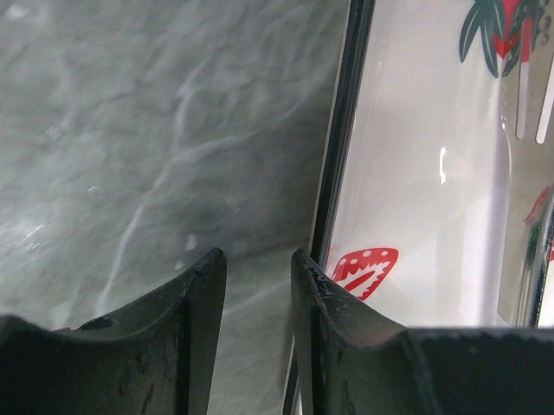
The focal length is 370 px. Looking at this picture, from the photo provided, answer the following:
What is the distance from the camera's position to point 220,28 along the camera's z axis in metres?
0.117

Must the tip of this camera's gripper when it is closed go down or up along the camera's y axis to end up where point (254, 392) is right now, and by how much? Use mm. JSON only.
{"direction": "down", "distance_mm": 75}

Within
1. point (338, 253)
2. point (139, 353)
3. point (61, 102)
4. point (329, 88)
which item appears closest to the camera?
point (139, 353)

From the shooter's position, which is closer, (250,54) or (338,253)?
(250,54)

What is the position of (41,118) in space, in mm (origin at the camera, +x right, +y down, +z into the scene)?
(-72, -27, 112)

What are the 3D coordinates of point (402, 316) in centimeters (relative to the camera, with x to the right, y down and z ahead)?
(6.5, 5.6, 19.4)

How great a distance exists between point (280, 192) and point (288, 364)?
0.308 feet

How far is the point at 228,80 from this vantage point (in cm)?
12.4

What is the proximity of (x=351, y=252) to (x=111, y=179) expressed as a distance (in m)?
0.104

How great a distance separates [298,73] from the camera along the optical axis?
0.130 meters

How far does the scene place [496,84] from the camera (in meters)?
0.155

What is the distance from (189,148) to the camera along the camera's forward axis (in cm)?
12.9

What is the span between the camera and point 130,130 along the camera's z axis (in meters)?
0.121

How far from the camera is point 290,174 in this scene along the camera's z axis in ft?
0.475

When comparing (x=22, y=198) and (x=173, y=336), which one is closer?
(x=173, y=336)

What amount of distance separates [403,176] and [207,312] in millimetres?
99

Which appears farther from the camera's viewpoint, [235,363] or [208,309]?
[235,363]

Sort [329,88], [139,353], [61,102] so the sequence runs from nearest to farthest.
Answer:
1. [139,353]
2. [61,102]
3. [329,88]

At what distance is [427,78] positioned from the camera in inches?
5.71

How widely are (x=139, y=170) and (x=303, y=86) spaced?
64 millimetres

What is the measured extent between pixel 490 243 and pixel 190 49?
0.169 metres

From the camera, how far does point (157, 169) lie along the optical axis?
129mm

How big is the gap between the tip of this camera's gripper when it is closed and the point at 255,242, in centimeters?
0.5

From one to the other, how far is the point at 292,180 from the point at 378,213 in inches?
1.76

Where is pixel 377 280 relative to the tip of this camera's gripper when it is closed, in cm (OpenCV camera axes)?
(5.7, 1.7, 3.1)

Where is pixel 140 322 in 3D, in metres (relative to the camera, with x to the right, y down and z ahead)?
(-0.028, 0.024, 0.076)

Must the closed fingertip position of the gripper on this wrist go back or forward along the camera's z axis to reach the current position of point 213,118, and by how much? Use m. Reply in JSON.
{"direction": "back", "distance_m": 0.021}
